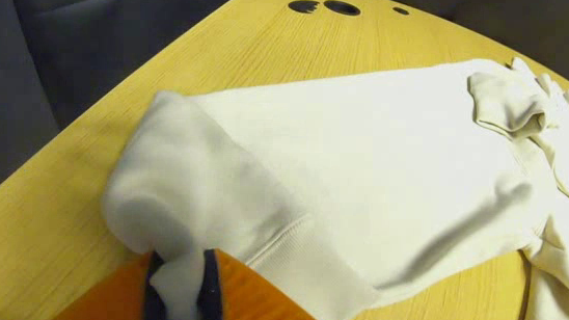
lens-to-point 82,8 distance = 41 centimeters.
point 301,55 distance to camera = 32 centimeters.
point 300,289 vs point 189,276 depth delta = 3 centimeters.
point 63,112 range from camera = 48 centimeters.
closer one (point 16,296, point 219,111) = Point 16,296.
